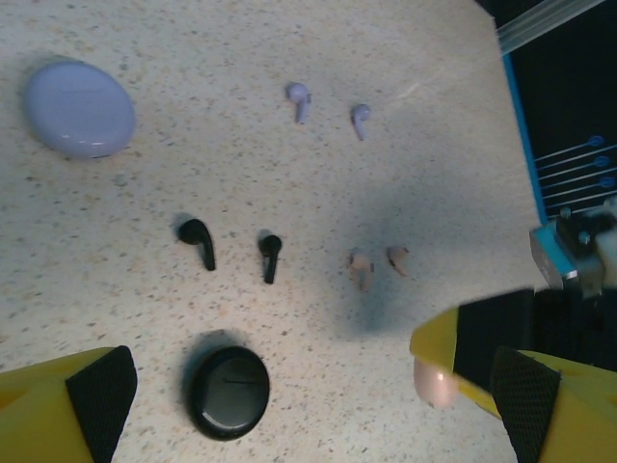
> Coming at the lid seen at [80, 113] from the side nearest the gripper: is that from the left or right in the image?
right
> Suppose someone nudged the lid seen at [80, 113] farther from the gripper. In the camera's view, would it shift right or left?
left
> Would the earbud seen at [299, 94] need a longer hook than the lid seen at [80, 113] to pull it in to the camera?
yes
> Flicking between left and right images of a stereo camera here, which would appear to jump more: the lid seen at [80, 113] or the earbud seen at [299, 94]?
the lid
